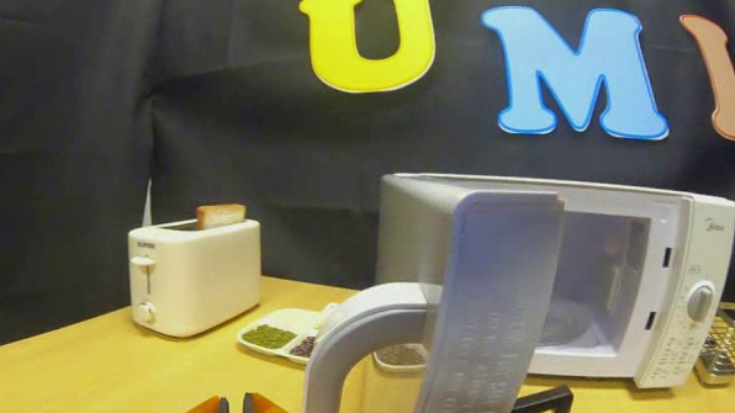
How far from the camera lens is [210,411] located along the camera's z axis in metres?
0.113

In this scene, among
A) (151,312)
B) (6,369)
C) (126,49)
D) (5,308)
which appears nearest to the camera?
(6,369)

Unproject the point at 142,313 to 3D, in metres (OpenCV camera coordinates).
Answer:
(-0.304, 0.171, 0.475)

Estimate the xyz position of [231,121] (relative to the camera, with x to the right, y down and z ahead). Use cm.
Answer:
(-30.3, -23.1, 87.7)

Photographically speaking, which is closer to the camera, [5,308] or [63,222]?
[5,308]

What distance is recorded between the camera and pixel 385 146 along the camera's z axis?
0.781 meters

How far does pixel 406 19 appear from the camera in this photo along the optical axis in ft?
2.501

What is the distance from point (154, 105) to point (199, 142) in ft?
0.673

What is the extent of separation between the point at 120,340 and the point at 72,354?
0.255ft

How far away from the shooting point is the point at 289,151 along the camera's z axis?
84.1cm

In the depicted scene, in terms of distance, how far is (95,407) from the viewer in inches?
11.01

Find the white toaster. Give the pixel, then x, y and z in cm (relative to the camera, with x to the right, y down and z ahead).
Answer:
(192, 276), at (-22.6, 10.6, 48.5)

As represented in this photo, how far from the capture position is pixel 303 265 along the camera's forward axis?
829 millimetres

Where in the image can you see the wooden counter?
(35, 409)

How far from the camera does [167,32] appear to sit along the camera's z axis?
3.022 ft

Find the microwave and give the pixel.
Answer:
[659, 274]

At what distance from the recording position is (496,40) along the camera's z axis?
2.310ft

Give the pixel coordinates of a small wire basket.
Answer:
(725, 349)

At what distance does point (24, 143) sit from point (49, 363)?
22.09 inches

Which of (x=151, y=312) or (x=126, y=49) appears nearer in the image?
(x=151, y=312)

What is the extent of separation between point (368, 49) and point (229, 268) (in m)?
0.571
